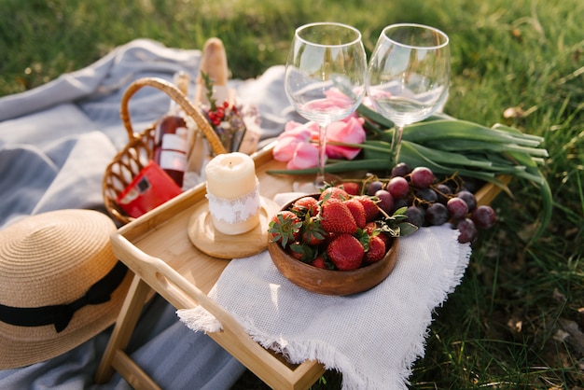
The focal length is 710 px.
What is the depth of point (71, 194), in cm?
111.6
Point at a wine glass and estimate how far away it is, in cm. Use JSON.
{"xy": [325, 77], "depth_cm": 85.1}
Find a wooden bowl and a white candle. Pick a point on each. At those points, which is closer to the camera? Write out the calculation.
Wooden bowl: at (332, 276), depth ≈ 74.3 cm
White candle: at (233, 193), depth ≈ 82.1 cm
Compare the depths: 74.3 < 82.1
Answer: wooden bowl
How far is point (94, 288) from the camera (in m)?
0.924
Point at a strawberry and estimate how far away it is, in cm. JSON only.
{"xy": [345, 252], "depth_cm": 73.8}
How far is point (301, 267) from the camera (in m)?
0.749
